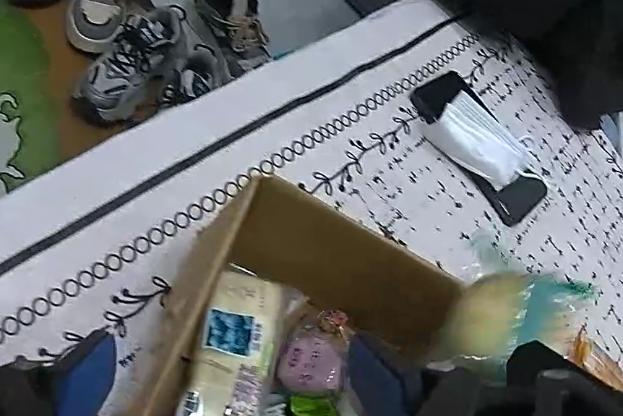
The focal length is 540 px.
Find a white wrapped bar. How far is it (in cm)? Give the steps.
Location: (232, 366)
Endpoints: (196, 354), (272, 377)
Size in pixels = √((272 - 196)² + (377 - 354)²) = 79 px
Physical size ≈ 4.1 cm
Distance = focal length × physical size / size in pixels = 540 × 4.1 / 79 = 28.0 cm
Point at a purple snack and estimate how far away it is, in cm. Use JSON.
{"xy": [308, 357], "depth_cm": 29.6}
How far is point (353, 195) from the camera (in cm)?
39.1
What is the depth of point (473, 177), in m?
0.440
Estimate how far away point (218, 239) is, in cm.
25.6
